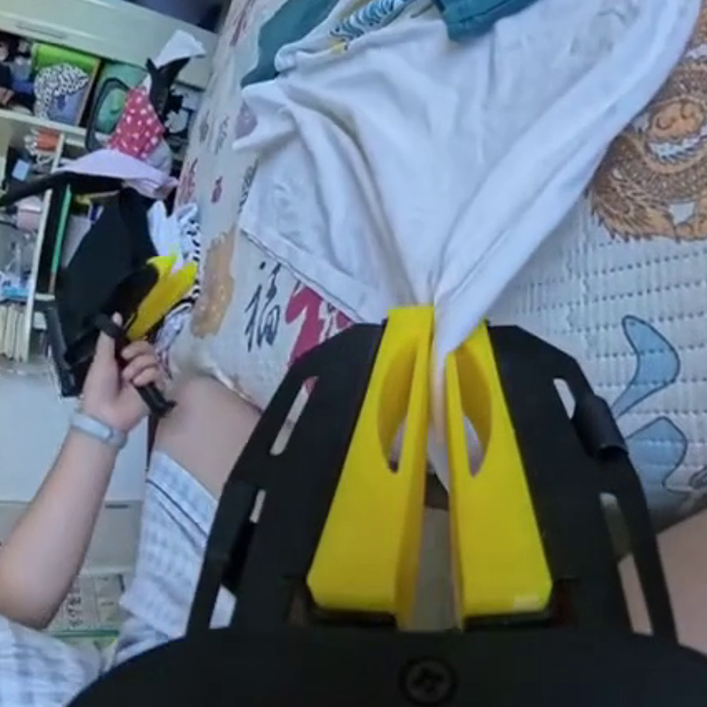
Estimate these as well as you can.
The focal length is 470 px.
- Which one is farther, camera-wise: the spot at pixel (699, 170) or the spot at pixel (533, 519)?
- The spot at pixel (699, 170).
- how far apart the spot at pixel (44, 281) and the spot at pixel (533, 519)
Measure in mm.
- 2388mm.
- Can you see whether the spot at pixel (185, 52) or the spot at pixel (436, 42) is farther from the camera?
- The spot at pixel (185, 52).
